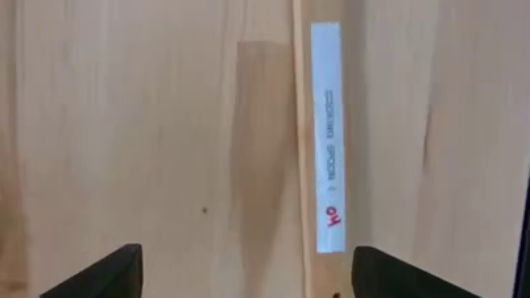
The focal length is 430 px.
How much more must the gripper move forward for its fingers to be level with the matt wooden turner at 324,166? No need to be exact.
0.07 m.
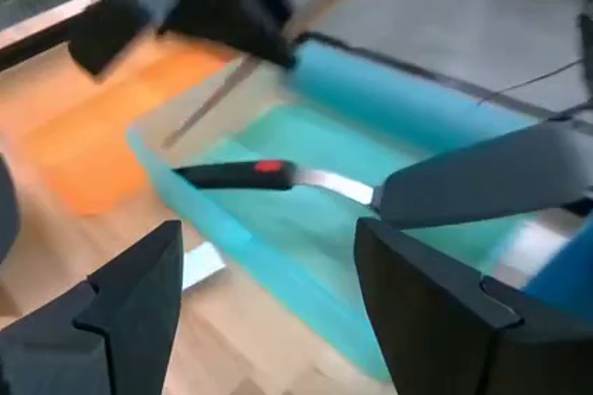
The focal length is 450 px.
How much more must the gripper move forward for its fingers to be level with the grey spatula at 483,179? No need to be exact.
0.15 m.
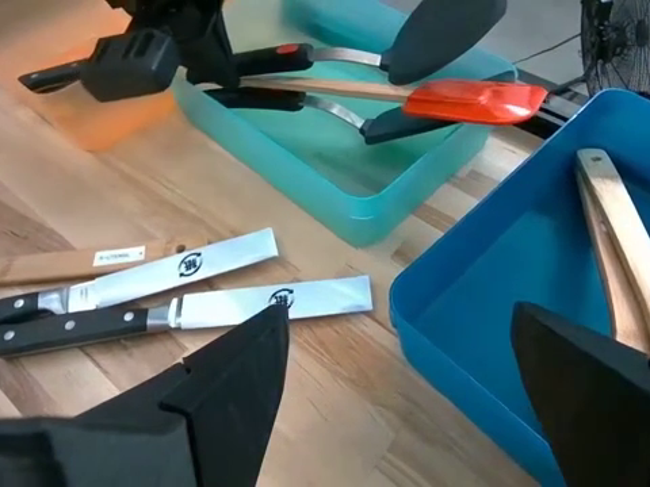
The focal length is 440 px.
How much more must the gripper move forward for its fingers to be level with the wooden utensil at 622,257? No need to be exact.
0.15 m.
